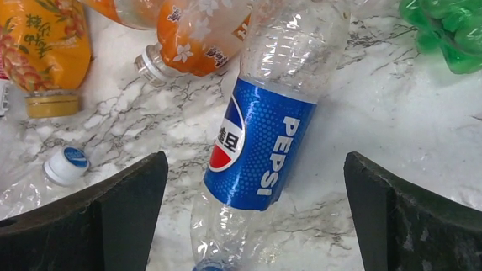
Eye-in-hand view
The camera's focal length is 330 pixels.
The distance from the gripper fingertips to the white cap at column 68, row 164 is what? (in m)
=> 0.225 meters.
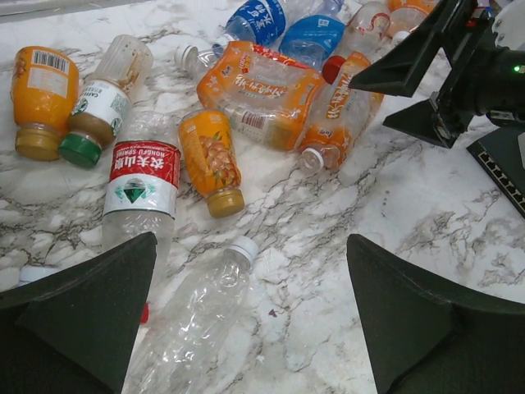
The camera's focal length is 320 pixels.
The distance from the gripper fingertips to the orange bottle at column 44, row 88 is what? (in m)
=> 0.327 meters.
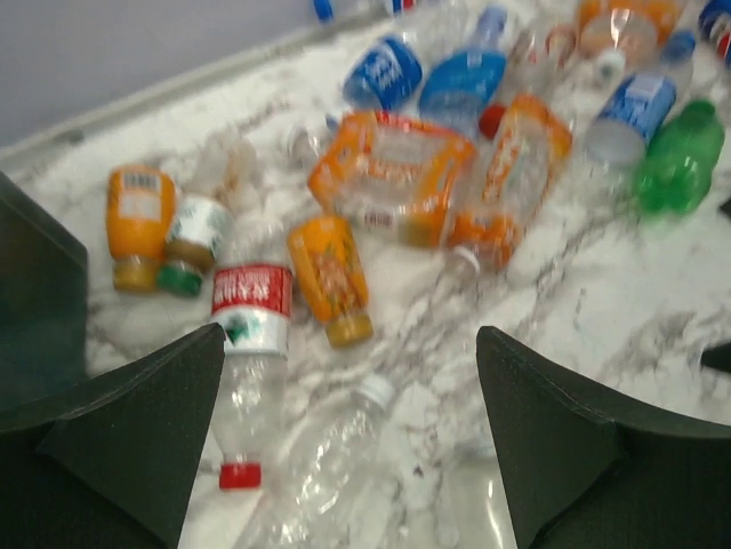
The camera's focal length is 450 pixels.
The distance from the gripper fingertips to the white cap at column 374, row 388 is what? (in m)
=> 0.230 meters.
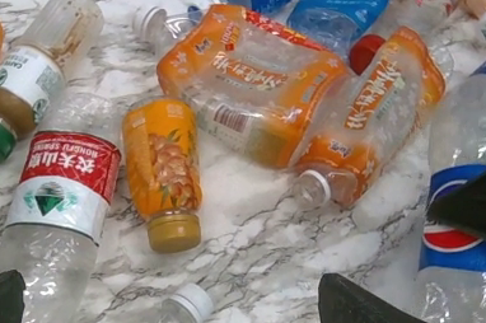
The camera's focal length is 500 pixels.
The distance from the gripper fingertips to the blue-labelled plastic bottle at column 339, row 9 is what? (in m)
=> 0.429 meters.
